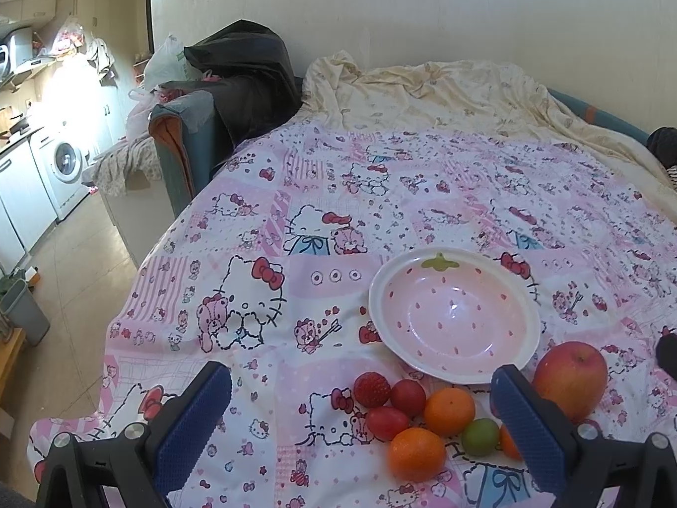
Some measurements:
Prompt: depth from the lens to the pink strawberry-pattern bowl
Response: 13.6 in

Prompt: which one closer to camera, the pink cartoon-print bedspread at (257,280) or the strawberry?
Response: the strawberry

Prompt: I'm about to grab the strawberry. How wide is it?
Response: 1.2 in

